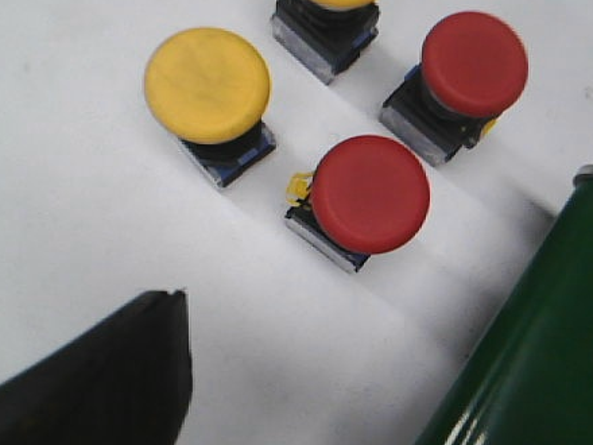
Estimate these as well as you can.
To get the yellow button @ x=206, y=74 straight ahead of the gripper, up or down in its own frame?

up

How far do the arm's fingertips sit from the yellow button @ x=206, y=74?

12.6 centimeters

